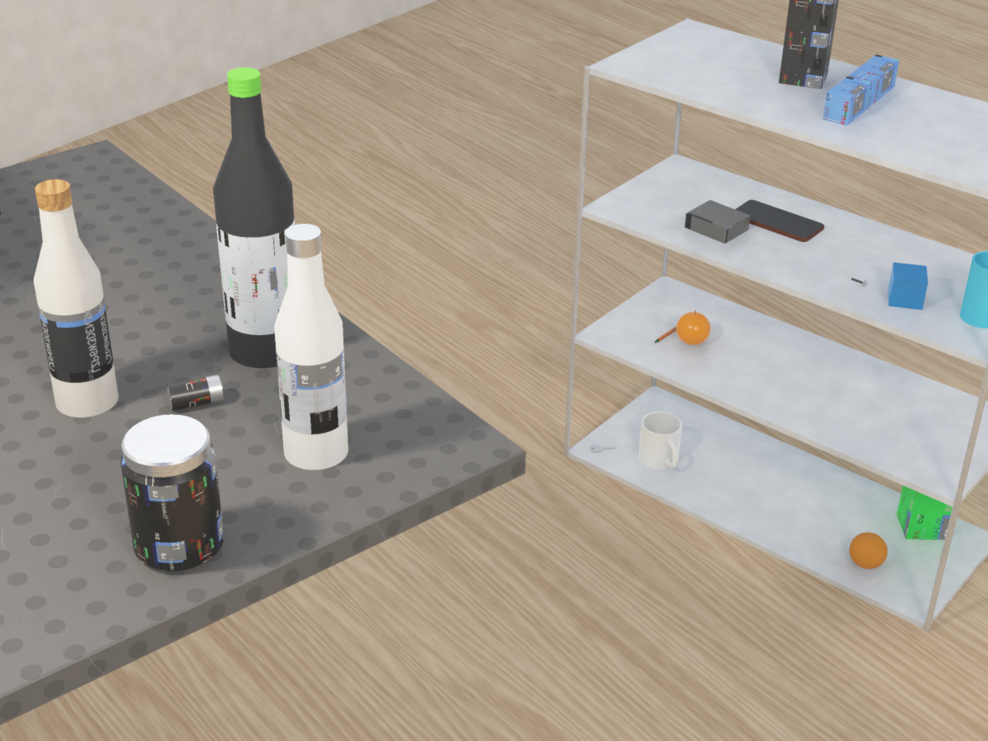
Measure how far the bottle located at (72, 310) and the jar located at (172, 492) are from each other. No need to be exact. Use a full sentence. Answer: The distance of the bottle located at (72, 310) from the jar located at (172, 492) is about 26 centimeters.
Which has the lower depth value, the battery located at (194, 393) or the jar located at (172, 492)? Use a full sentence. Answer: Of the battery located at (194, 393) and the jar located at (172, 492), the shallower in depth is the jar.
In this picture, how far from the camera is the spot at (173, 364)? No need to be exact. Use a full sentence. Answer: Measured from the camera, the spot at (173, 364) is 150 centimeters away.
Note to self: check how much farther the spot at (300, 590) is from the camera than the spot at (327, 326). No need to be exact. Use a full sentence. Answer: The depth of the spot at (300, 590) minus the depth of the spot at (327, 326) comes out to 127 centimeters.
Tell me the distance between the camera and the bottle located at (72, 310). No need to be exact. Use a full sentence. Answer: Looking through the camera, the bottle located at (72, 310) is about 136 centimeters away.
I wonder if the spot at (284, 267) is further away from the camera than the spot at (604, 165). Answer: no
I'd like the distance from the camera to the spot at (824, 284). No need to be exact. Use a full sentence. Answer: From the viewpoint of this photo, the spot at (824, 284) is 239 centimeters away.
